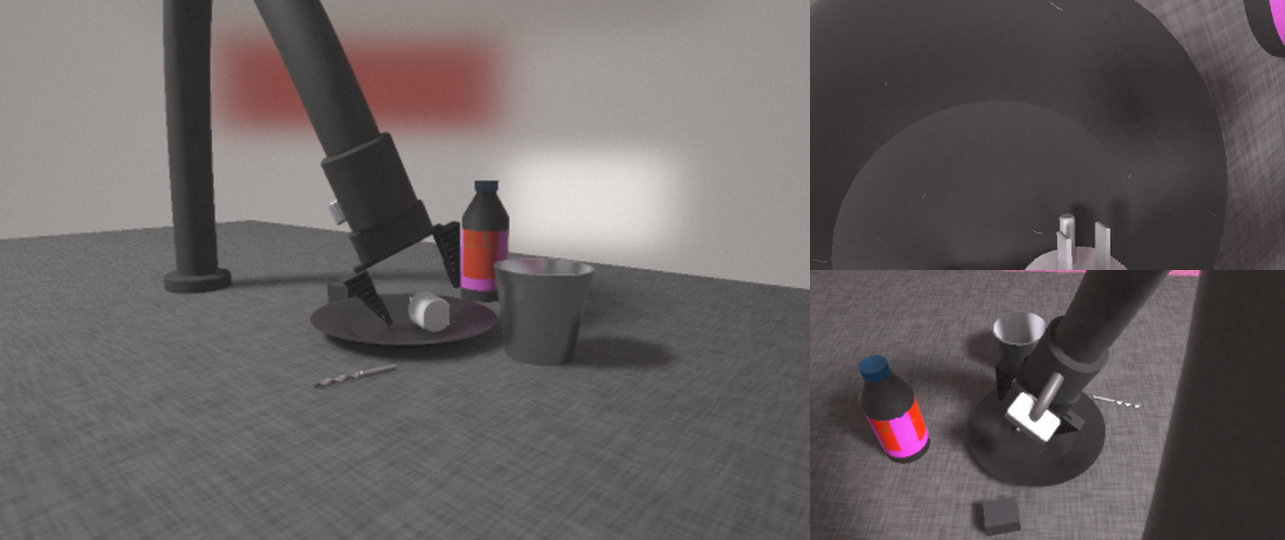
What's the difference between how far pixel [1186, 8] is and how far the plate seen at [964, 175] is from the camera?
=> 2.7 cm more distance.
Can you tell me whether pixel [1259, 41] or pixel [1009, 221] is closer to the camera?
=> It looks like pixel [1009, 221] is nearer.
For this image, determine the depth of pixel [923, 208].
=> Looks like 10.9 cm.
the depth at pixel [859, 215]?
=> Its depth is about 10.1 cm.
